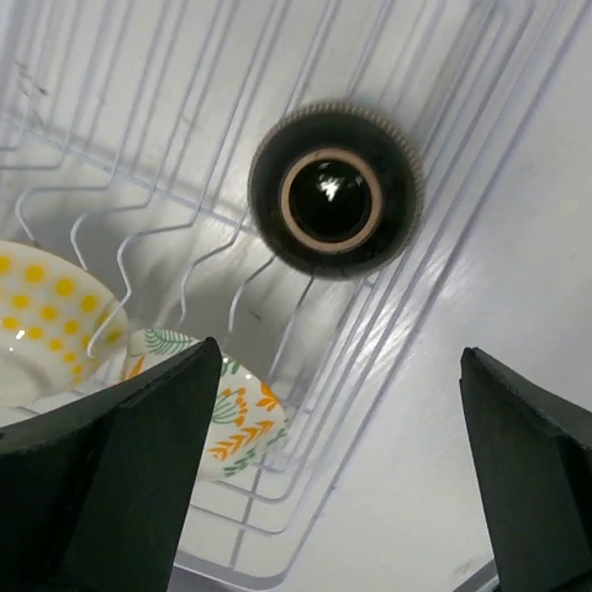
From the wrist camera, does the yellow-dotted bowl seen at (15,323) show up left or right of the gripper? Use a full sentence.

To line up with the yellow-dotted bowl seen at (15,323), the gripper must shift left.

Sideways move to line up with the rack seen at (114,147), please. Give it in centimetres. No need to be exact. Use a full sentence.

Lining my fingers up with the rack seen at (114,147) takes a sideways move of 17 centimetres to the left.

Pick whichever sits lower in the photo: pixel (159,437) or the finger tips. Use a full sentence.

In the photo, pixel (159,437) appears lower than the finger tips.

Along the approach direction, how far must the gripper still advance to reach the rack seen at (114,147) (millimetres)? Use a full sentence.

To be level with the rack seen at (114,147), the gripper must still advance 208 millimetres.

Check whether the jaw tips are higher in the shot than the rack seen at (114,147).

No.

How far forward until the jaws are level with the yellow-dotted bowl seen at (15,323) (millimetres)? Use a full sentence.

In the pointing direction, the distance still to close between the jaws and the yellow-dotted bowl seen at (15,323) is 72 millimetres.

